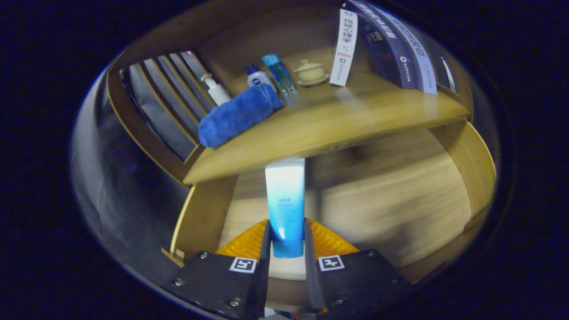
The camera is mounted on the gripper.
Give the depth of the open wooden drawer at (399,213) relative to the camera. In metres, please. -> 0.163 meters
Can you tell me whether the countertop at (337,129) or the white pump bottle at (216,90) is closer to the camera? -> The countertop
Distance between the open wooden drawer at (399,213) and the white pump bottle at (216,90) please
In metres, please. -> 0.516 meters
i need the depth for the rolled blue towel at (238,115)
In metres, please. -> 0.226 meters
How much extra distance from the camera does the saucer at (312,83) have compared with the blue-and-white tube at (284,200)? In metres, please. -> 0.164 meters
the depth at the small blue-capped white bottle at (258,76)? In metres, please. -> 0.315 meters
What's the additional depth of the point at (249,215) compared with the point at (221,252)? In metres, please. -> 0.193 meters
